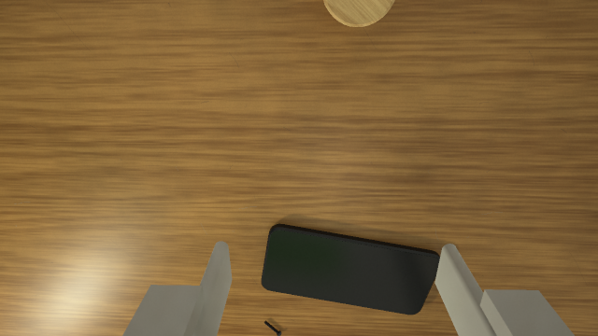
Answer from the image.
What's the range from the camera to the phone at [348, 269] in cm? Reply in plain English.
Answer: It's 30.8 cm away.
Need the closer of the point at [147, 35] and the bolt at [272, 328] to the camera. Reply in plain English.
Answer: Pretty sure it's the point at [147, 35].
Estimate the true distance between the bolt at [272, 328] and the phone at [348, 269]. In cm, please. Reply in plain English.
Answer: Just about 10.9 cm.
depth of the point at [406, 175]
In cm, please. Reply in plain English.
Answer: 27.6 cm or so.
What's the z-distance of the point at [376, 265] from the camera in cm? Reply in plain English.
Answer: It's about 30.5 cm away.
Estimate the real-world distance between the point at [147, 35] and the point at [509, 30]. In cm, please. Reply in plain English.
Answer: Straight line: 24.2 cm.
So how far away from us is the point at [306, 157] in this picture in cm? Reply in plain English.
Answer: Around 27.4 cm.
